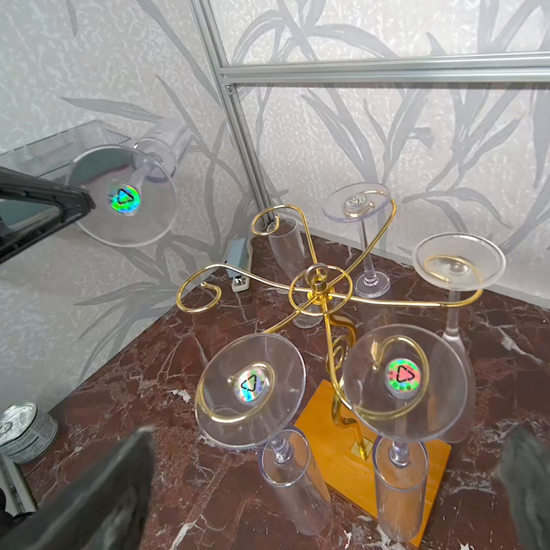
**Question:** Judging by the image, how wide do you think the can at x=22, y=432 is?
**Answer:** 9.8 cm

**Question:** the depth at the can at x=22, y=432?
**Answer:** 57.0 cm

